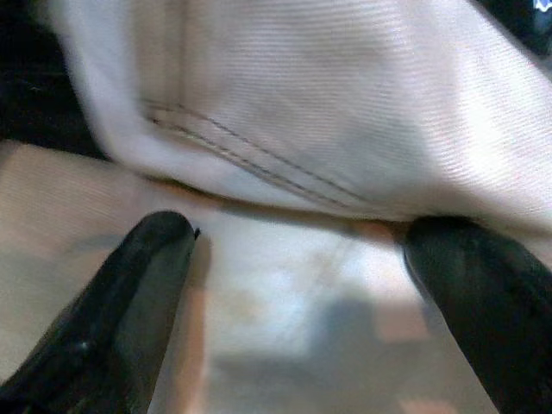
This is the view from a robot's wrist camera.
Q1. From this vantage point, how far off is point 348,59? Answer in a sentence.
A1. Seen from the camera, point 348,59 lies at a depth of 2.5 inches.

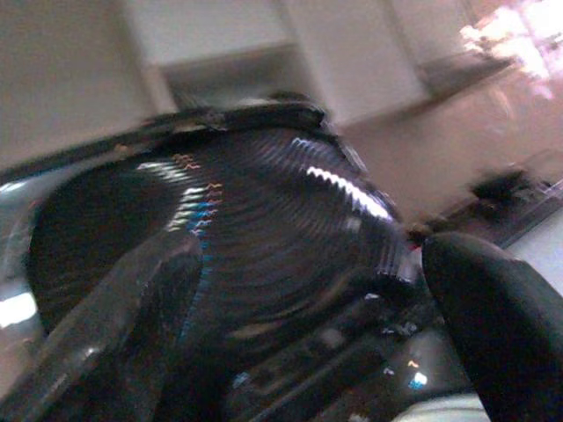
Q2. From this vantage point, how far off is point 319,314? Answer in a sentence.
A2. Seen from the camera, point 319,314 lies at a depth of 18.2 inches.

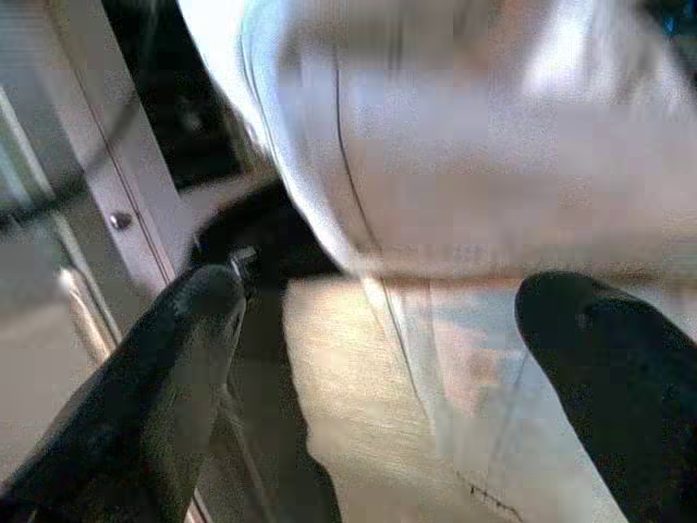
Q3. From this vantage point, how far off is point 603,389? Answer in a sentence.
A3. Seen from the camera, point 603,389 lies at a depth of 2.9 inches.

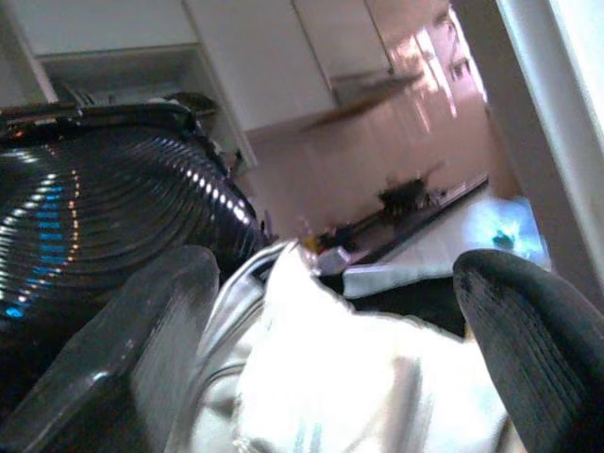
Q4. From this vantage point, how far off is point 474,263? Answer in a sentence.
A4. Seen from the camera, point 474,263 lies at a depth of 3.6 inches.

